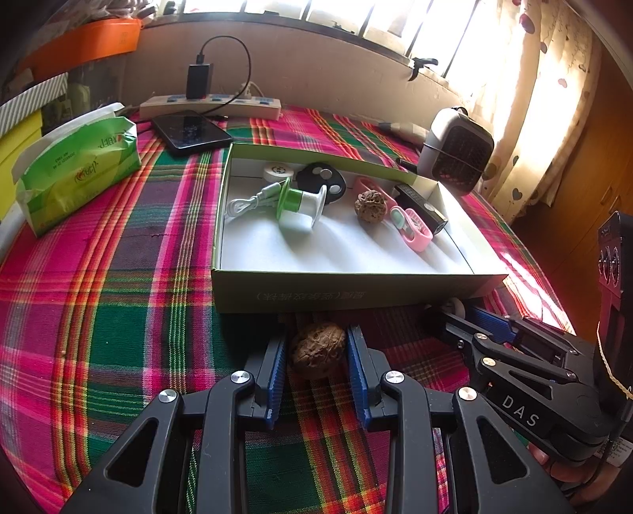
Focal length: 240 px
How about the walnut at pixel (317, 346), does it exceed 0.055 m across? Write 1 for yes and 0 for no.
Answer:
0
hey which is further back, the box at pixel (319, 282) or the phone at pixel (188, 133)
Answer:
the phone
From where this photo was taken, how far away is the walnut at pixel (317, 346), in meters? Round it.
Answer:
around 0.10 m
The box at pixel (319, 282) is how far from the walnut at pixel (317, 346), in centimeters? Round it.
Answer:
around 3 cm
